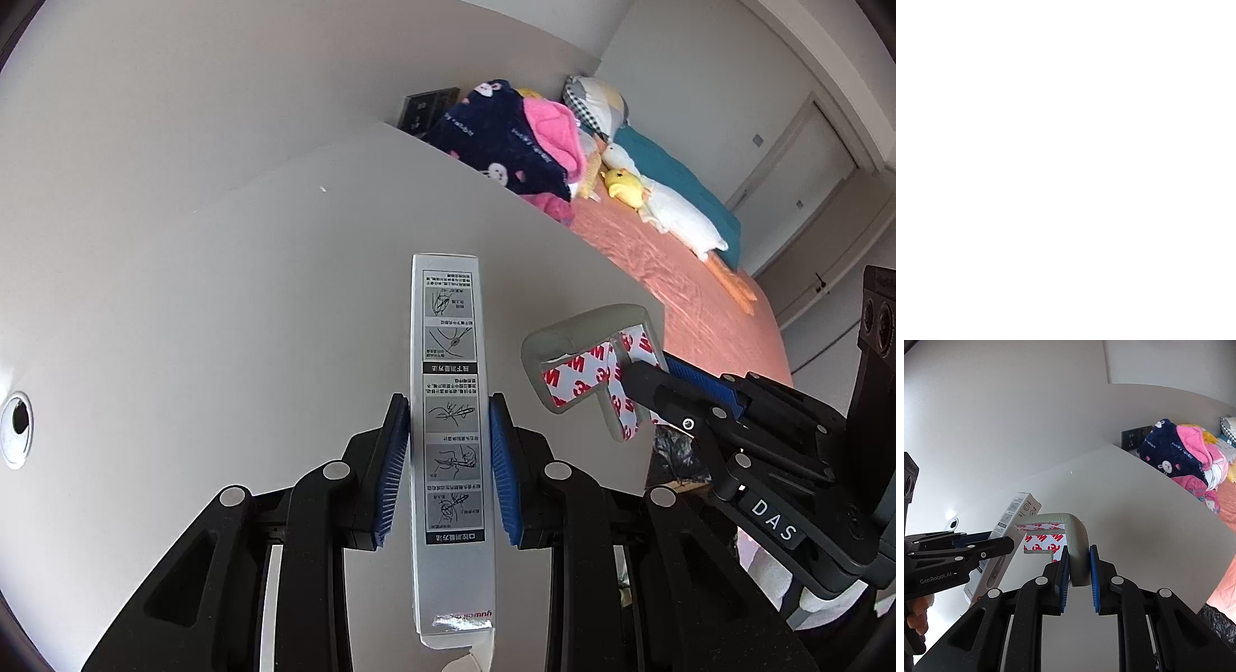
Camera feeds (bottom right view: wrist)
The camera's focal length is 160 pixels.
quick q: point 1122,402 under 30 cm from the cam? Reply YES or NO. NO
